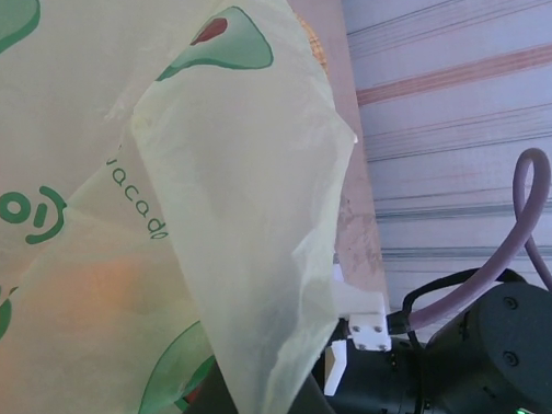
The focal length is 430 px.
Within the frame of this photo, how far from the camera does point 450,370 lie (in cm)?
23.1

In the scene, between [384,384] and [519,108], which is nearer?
[384,384]

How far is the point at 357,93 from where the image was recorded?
0.782 metres

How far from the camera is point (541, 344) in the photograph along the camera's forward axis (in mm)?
212

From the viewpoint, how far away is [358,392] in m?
0.244

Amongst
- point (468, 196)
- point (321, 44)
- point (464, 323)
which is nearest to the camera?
point (464, 323)

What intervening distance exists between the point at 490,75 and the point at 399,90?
0.141 meters

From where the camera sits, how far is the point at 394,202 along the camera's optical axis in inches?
31.10

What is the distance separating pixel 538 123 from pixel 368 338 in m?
0.606

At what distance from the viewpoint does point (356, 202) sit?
2.257ft

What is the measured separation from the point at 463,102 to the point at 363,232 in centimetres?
26.7

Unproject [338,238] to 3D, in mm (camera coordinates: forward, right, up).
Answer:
(629, 91, -45)

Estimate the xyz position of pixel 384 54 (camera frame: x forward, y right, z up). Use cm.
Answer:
(74.1, 19.0, 26.7)

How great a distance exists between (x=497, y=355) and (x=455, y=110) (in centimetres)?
58.0

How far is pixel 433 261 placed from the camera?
30.57 inches

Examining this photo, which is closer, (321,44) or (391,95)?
(321,44)

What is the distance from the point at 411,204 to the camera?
2.545ft

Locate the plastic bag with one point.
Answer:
[236,141]
